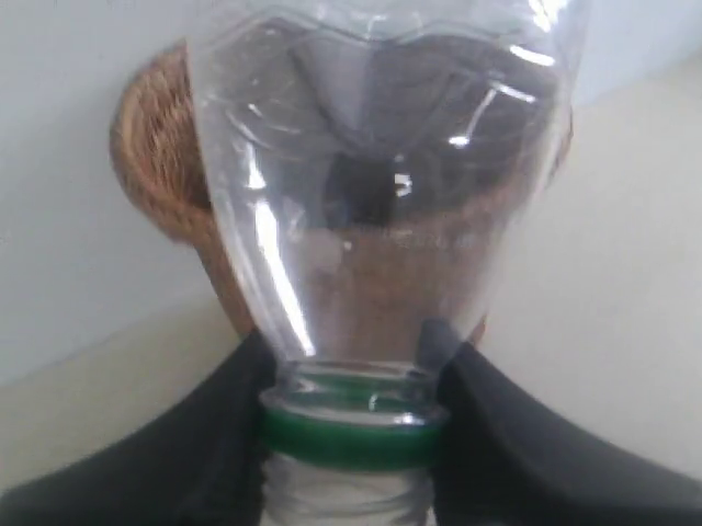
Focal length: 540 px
Q: Estimate the camera's range to the wicker basket at 153,164. (Unit: centimetres) Leave out the unit.
A: 31.8
Q: Seen from the camera, which is farther off, the surface at 101,262 or the surface at 498,272?
A: surface at 498,272
Q: Please report the distance between the lens and the surface at 25,272. (Unit: centimetres) Leave out the unit.
A: 41.8
Q: What's the z-distance of the surface at 70,251 from the camera in centimetres? Leave out the unit.
A: 42.9
Q: Which of the surface at 113,190 and the surface at 199,264 is the camera farther from?
A: surface at 199,264
